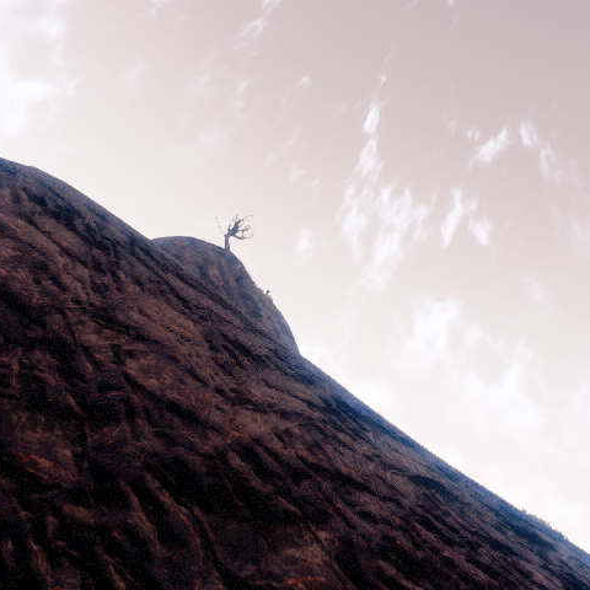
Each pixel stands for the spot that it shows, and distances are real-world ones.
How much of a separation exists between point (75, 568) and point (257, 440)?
10.9 ft

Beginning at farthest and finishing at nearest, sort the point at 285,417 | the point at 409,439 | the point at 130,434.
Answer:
1. the point at 409,439
2. the point at 285,417
3. the point at 130,434

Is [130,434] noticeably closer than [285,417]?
Yes

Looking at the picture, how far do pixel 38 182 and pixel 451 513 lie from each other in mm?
12257

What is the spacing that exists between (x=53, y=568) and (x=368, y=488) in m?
4.67

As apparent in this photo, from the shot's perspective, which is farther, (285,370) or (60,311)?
(285,370)

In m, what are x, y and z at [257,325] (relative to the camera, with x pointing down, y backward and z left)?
(0.97, -12.51, 1.22)

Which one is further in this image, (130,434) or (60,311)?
(60,311)

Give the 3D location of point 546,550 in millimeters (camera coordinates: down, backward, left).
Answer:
(4872, -7797, -4780)

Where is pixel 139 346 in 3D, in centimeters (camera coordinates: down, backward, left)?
(91, -689, 276)

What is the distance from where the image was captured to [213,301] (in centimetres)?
1140

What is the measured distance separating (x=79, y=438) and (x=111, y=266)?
5.31 meters

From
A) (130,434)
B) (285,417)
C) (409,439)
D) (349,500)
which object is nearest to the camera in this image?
(130,434)

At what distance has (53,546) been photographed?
10.4 ft

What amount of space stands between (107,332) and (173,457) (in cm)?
280

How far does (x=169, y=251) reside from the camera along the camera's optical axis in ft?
73.0

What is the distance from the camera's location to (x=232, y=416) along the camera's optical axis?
6516 mm

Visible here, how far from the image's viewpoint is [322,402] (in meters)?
8.88

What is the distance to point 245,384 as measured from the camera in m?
7.72

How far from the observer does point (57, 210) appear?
942 cm

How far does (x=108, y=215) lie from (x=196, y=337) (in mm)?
6653

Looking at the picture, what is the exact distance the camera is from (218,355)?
323 inches

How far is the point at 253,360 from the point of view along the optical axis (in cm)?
899
